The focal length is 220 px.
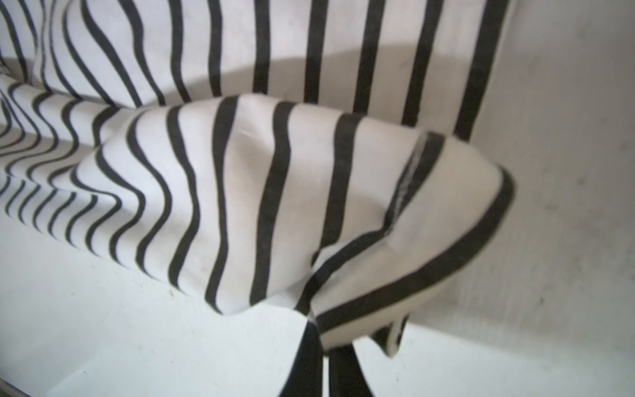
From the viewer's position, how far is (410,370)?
0.339 ft

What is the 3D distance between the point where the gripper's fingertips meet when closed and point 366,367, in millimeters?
41

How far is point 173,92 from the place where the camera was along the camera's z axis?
8.7 centimetres

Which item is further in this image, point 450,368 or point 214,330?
point 214,330

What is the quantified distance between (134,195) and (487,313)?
0.503 ft

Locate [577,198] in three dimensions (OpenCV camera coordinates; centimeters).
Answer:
(7.9, 0.2, 6.9)

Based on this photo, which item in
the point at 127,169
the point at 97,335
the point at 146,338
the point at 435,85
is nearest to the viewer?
the point at 435,85

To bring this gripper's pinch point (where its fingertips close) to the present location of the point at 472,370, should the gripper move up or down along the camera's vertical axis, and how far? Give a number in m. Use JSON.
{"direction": "down", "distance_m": 0.020}

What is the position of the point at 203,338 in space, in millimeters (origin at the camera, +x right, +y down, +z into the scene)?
(-78, 88, 142)

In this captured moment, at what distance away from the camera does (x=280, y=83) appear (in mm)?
78

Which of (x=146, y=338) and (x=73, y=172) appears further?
(x=146, y=338)

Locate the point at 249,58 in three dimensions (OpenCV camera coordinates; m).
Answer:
(-0.026, -0.044, 0.078)

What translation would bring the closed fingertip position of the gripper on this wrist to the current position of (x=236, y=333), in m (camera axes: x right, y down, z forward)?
(-0.051, 0.028, 0.038)

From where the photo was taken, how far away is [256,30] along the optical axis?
0.075 meters

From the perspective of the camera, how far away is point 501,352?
3.50 inches

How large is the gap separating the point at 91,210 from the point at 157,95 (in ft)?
0.228

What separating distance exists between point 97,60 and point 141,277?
0.118 metres

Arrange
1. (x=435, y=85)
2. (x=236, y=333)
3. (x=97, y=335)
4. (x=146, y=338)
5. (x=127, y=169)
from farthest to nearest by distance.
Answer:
1. (x=97, y=335)
2. (x=146, y=338)
3. (x=236, y=333)
4. (x=127, y=169)
5. (x=435, y=85)

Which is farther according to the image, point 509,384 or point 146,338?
point 146,338

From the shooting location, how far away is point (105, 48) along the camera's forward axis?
0.089 metres

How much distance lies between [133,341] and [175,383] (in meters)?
0.043

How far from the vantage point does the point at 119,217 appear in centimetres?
10.5

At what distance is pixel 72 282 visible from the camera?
0.564 ft

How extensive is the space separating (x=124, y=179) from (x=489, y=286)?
15.3cm

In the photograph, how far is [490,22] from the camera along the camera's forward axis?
64mm

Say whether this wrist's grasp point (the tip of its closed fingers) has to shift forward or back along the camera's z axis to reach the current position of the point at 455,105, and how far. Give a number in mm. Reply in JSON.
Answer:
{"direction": "back", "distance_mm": 23}

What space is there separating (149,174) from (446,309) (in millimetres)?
131
